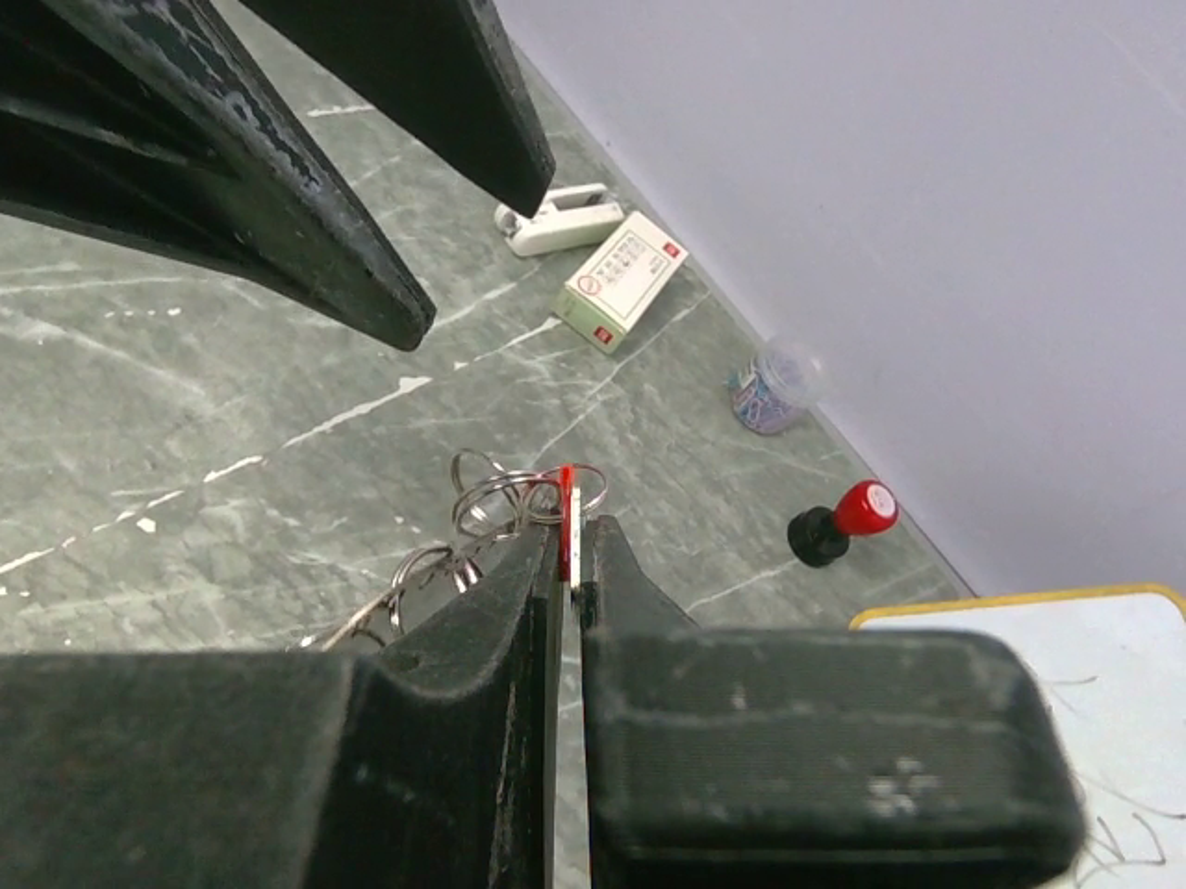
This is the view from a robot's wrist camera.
To grasp the small box at (603, 300), the gripper must open about 55 mm.
The white stapler at (579, 217) lies at a distance from the small box at (603, 300) of about 84 mm.
Seen from the camera, the small box at (603, 300) lies at a depth of 514 mm.
